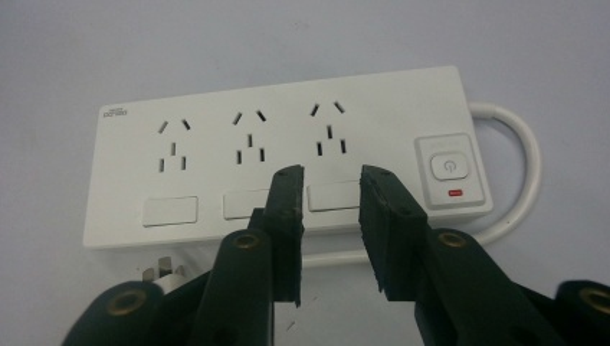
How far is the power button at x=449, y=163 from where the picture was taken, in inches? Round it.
roughly 6 inches
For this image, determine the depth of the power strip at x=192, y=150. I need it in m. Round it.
roughly 0.17 meters
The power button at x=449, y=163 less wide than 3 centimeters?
yes
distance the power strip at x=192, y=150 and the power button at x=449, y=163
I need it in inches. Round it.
roughly 5 inches
